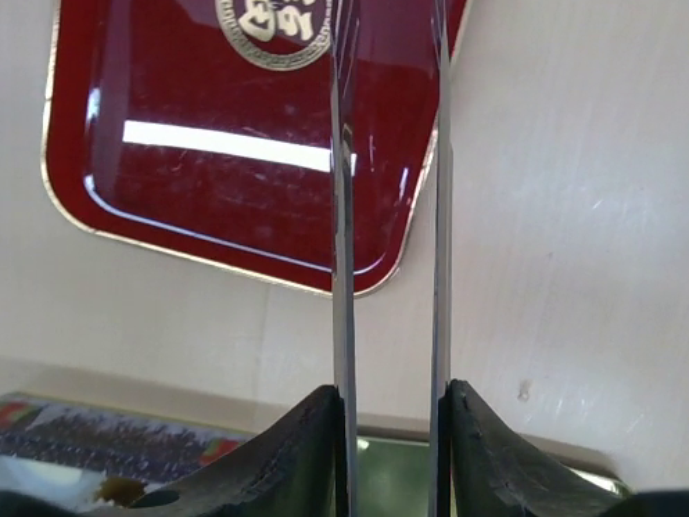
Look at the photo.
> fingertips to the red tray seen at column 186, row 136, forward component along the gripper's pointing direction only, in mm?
151 millimeters more.
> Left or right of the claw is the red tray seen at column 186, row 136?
left
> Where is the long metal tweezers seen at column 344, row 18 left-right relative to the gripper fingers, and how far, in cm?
Roughly 2.4 centimeters left.
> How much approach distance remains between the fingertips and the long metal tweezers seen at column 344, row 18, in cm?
Estimated 17.9 centimeters.
